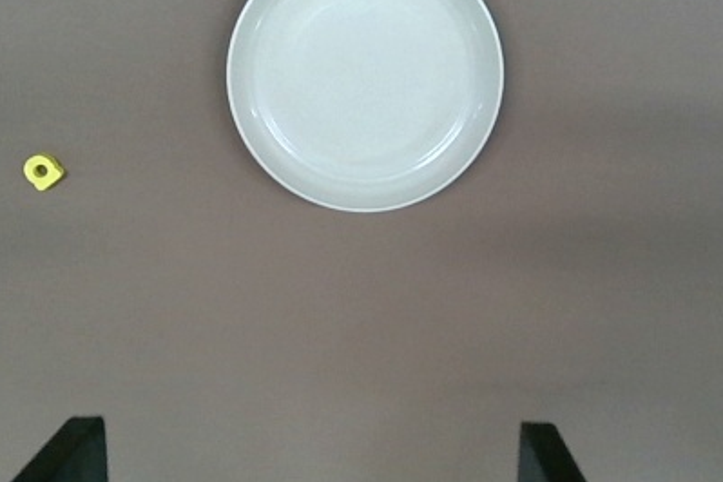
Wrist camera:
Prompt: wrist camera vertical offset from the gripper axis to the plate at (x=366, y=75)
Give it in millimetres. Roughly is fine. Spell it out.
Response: ninety-seven millimetres up

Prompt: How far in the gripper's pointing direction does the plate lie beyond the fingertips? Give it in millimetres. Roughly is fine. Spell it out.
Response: three hundred seventy-one millimetres

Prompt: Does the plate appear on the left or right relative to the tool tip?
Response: right

